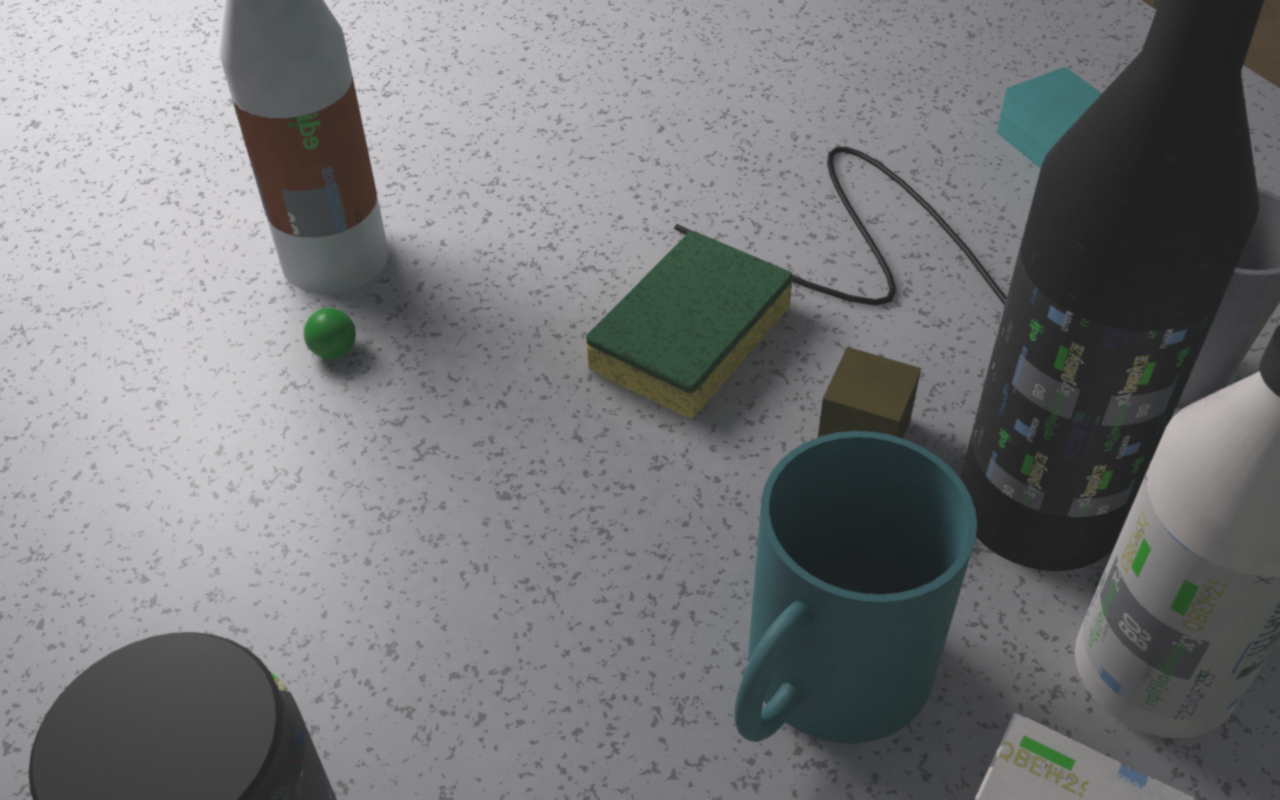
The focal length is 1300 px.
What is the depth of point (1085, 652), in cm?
53.8
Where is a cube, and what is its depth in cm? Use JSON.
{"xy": [869, 395], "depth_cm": 60.5}
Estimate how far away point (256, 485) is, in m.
0.622
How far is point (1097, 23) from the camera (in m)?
0.882
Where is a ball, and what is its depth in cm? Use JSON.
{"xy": [329, 333], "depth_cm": 65.9}
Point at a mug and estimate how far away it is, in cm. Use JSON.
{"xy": [858, 543], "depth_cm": 55.1}
